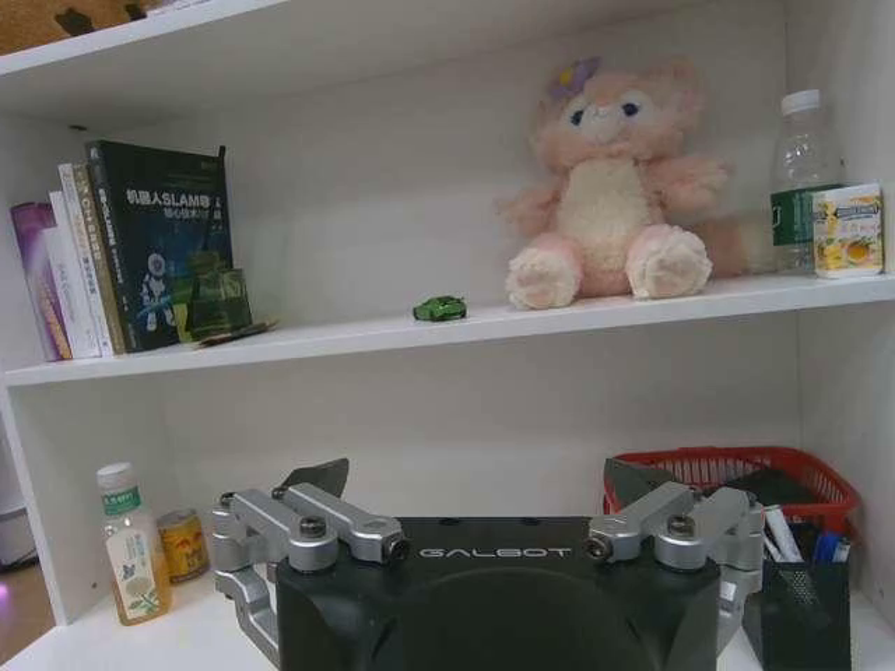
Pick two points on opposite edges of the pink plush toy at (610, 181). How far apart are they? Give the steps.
True size ≈ 19.2 cm
Opposite edges: (544, 185), (727, 175)
Size in pixels = √((727 − 544)² + (185 − 175)²) = 183 px
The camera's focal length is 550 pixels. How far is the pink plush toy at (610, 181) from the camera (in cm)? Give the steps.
Depth = focal length × true size ÷ size in pixels = 550 × 19.2 ÷ 183 = 57.7 cm
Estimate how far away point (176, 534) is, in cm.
78.0
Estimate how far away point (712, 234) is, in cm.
64.2
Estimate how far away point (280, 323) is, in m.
0.843
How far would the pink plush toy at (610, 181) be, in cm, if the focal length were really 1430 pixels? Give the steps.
Depth = focal length × true size ÷ size in pixels = 1430 × 19.2 ÷ 183 = 150.0 cm
